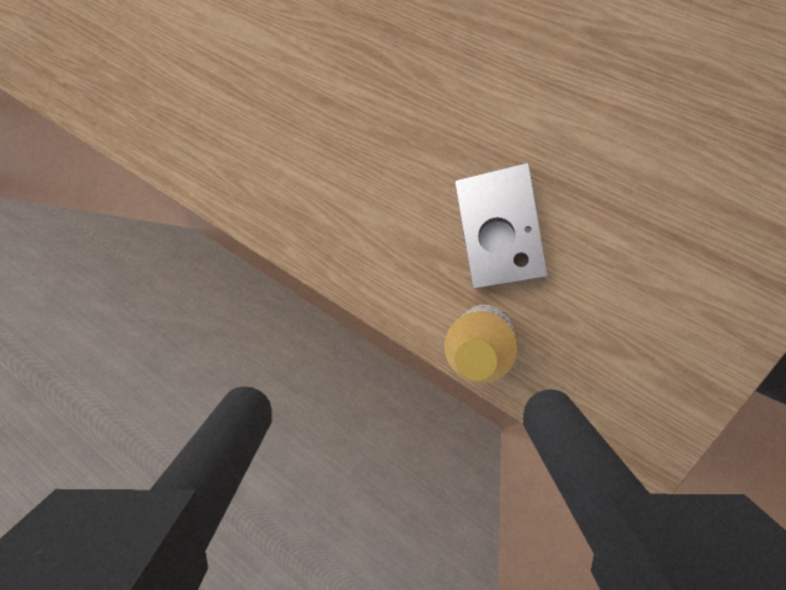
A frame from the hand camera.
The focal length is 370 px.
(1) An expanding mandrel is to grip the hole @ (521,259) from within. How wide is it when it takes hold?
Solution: ~1.5 cm.
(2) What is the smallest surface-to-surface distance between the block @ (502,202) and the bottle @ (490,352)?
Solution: ~1.9 cm.
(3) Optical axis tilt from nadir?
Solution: ~17°.
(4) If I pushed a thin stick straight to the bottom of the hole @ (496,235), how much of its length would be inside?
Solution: ~2.7 cm.
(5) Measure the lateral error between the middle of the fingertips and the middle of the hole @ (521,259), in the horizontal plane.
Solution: ~6.7 cm.
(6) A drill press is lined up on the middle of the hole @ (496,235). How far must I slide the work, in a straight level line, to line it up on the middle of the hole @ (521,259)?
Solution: ~3.5 cm.
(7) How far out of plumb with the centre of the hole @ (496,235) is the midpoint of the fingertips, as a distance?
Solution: ~8.0 cm.
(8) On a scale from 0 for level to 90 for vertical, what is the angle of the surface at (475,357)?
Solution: ~0°.
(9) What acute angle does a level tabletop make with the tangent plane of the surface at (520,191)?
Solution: ~0°.
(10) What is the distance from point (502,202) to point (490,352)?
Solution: ~18.2 cm.
